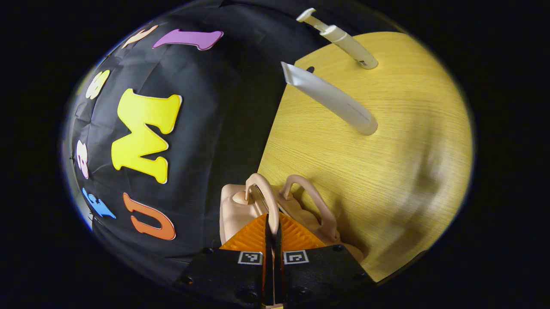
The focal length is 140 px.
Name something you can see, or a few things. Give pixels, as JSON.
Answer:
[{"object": "white pump bottle", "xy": [346, 42]}, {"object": "yellow wooden table", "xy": [386, 163]}, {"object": "small peach-pink suitcase", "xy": [234, 206]}, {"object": "white tube", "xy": [331, 101]}]

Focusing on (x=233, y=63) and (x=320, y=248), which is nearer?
(x=320, y=248)

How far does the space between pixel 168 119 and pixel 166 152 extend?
0.402 feet

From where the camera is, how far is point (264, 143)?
48.0cm

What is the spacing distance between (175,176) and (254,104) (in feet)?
1.280

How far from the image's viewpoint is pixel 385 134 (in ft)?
0.440

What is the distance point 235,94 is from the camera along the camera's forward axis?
1.257 feet

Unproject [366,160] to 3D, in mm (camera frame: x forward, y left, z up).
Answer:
(153, -125, -6)

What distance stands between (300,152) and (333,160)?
91 millimetres

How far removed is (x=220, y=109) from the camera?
374mm

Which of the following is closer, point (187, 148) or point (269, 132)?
point (187, 148)

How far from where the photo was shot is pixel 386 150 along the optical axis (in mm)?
130

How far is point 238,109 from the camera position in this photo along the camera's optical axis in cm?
40.4

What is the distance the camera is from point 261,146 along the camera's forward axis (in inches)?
18.83

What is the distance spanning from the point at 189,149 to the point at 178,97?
0.638 feet

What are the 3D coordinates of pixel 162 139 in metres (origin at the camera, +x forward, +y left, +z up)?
(0.322, 0.357, 0.062)

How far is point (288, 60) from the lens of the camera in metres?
0.413
